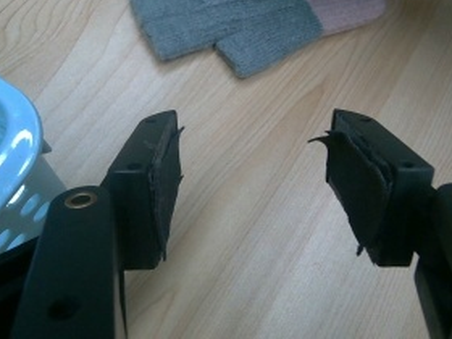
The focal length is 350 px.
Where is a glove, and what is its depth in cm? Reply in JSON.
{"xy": [213, 7], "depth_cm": 21.6}
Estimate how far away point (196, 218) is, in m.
0.174
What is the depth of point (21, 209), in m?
0.124
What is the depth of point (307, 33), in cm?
22.3
